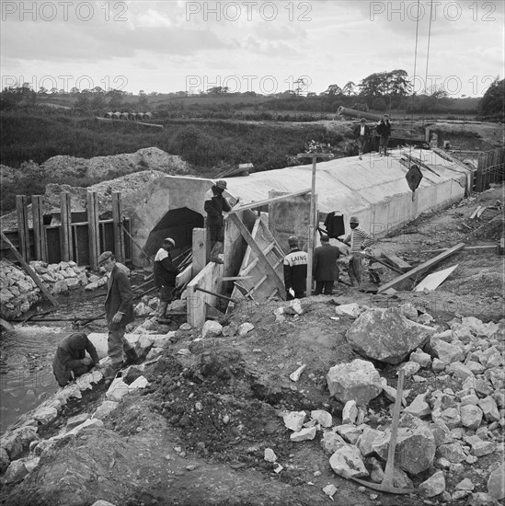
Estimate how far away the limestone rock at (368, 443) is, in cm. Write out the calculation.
Edge pixels: (376, 429), (363, 456)
Actual size ≈ 26.1 cm
Apparent size = √((376 − 363)² + (456 − 429)²) = 30 px
Focal length ≈ 630 px
Depth = focal length × actual size ÷ apparent size = 630 × 26.1 ÷ 30 = 548.1 cm
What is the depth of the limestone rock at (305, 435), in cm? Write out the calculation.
Edge pixels: (289, 437), (316, 432)
Actual size ≈ 25.7 cm
Apparent size = √((316 − 289)² + (437 − 432)²) = 27 px
Depth = focal length × actual size ÷ apparent size = 630 × 25.7 ÷ 27 = 599.7 cm
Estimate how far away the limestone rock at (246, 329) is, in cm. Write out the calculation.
Edge pixels: (238, 334), (253, 324)
Actual size ≈ 24.1 cm
Apparent size = √((253 − 238)² + (334 − 324)²) = 18 px
Depth = focal length × actual size ÷ apparent size = 630 × 24.1 ÷ 18 = 843.5 cm
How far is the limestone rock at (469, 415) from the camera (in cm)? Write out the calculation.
Edge pixels: (471, 404), (471, 429)
Actual size ≈ 24.2 cm
Apparent size = 429 − 404 = 25 px
Depth = focal length × actual size ÷ apparent size = 630 × 24.2 ÷ 25 = 609.8 cm
